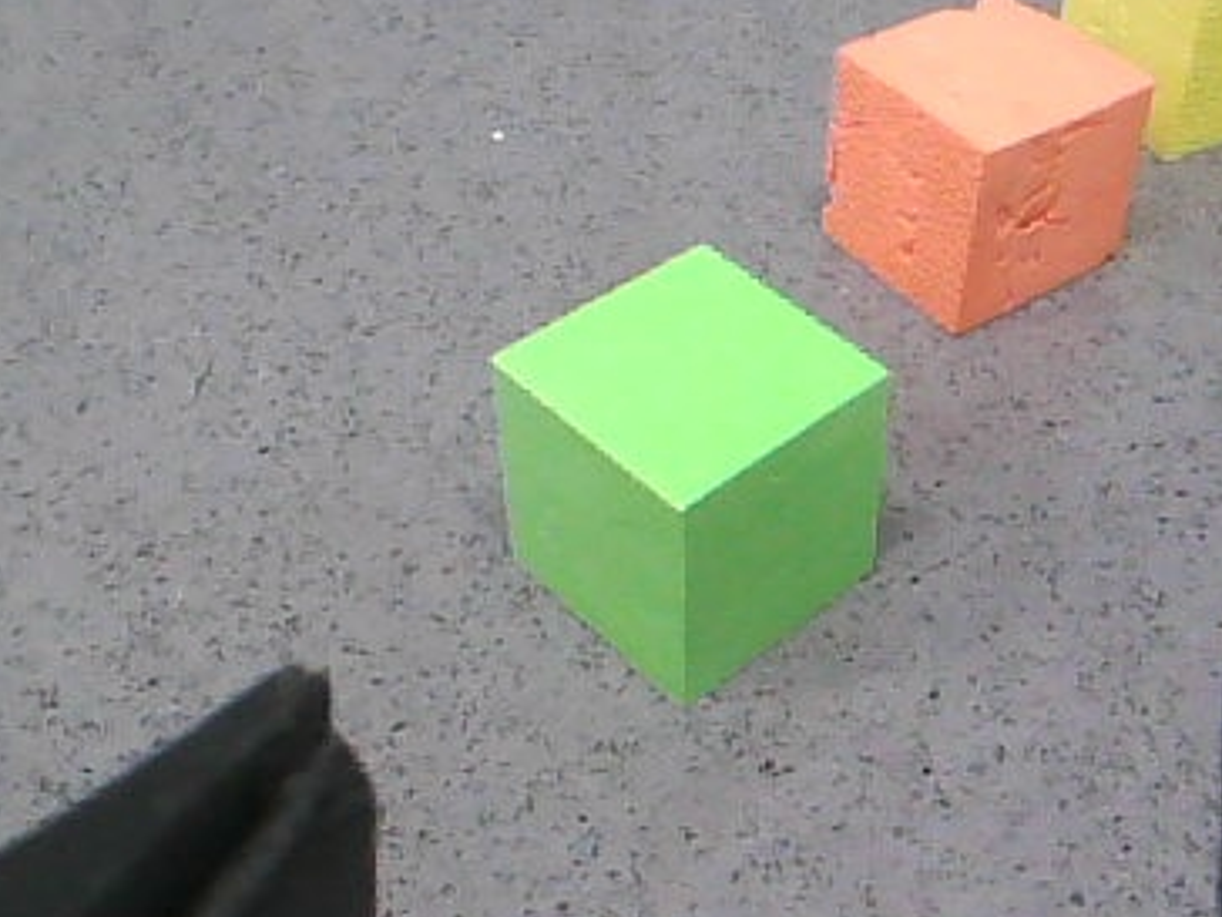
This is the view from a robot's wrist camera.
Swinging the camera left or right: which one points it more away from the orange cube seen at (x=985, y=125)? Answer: left
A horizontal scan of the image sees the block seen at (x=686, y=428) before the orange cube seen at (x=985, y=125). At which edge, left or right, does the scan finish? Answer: right
